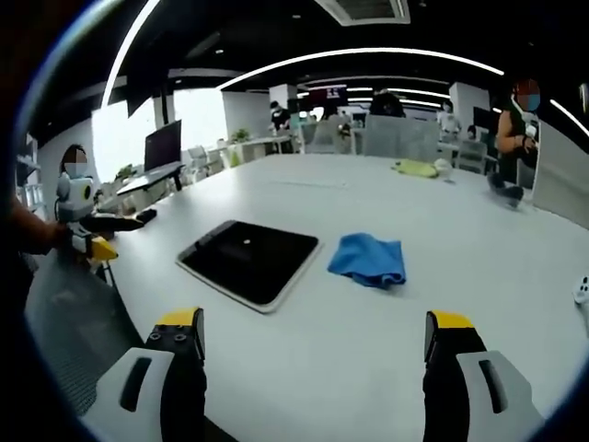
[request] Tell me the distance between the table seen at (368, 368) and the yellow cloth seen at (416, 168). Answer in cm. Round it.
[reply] 82cm
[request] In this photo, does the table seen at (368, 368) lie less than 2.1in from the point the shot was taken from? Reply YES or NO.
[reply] NO
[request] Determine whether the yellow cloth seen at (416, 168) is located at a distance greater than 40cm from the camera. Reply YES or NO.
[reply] YES
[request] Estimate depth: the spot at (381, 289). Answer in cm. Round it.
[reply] 22cm
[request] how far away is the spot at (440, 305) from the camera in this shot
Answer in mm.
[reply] 181mm
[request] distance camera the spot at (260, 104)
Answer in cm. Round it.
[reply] 596cm
